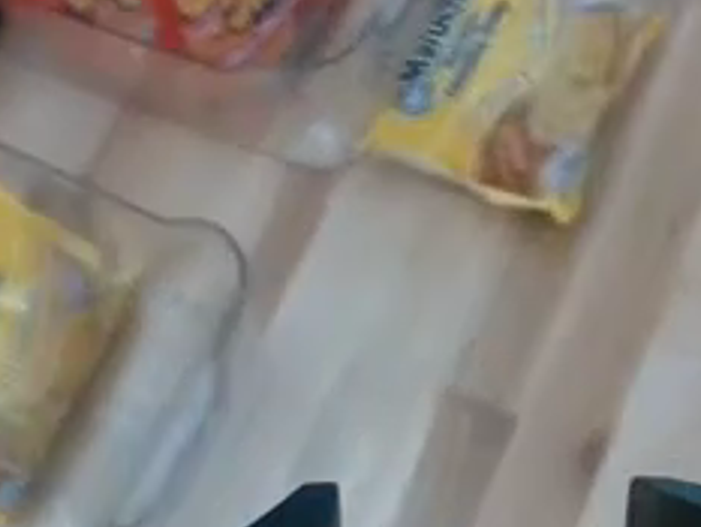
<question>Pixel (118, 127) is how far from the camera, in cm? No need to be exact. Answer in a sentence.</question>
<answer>I'd estimate 55 cm.</answer>
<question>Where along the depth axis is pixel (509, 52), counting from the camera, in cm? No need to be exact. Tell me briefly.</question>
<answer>About 49 cm.</answer>
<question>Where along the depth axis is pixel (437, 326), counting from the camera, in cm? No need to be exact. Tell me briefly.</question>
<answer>Close to 48 cm.</answer>
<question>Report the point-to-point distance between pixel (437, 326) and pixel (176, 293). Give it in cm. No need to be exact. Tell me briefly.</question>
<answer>13 cm</answer>
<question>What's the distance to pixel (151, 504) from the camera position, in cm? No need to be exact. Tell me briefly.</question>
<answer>About 45 cm.</answer>
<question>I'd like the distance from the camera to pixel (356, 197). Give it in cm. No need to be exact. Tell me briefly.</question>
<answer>51 cm, roughly.</answer>
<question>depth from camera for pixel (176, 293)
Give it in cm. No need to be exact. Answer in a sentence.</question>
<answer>I'd estimate 50 cm.</answer>
